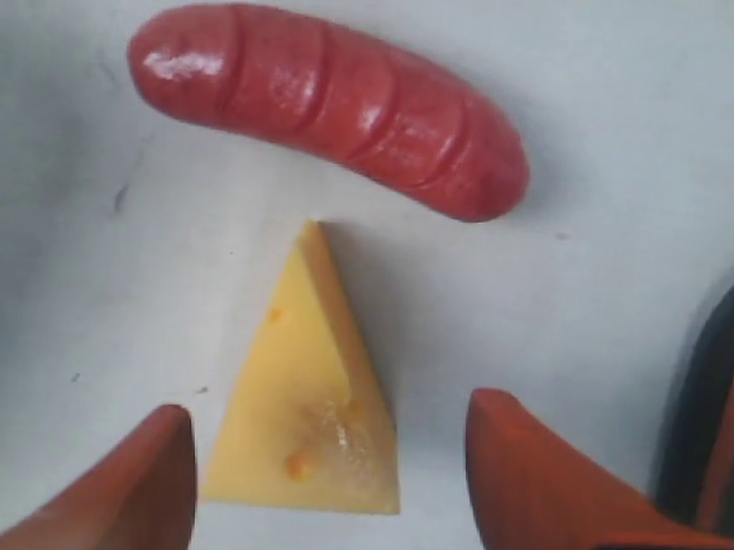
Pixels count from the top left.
How far must I translate sideways so my jaws align with the sausage?
Answer: 0.6 centimeters to the left.
How far is it, along the gripper's heading, from the fingertips to the cheese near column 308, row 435?
Answer: 3.0 centimeters.
does the gripper's pointing line pass within 4.1 centimeters of the cheese
Yes or no?
Answer: Yes.
